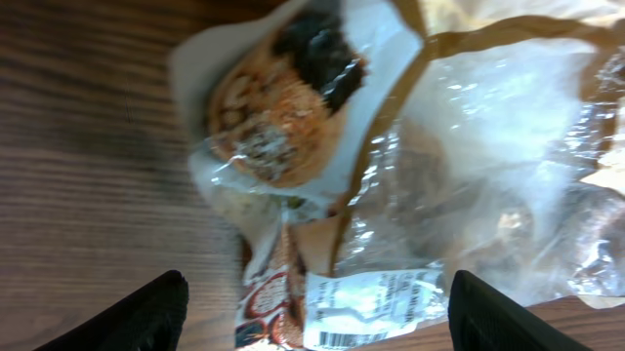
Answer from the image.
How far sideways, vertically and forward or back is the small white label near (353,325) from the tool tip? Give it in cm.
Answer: right by 1.4, down by 1.9, forward by 0.2
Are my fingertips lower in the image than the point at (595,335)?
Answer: no
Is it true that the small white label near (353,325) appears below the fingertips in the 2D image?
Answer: yes
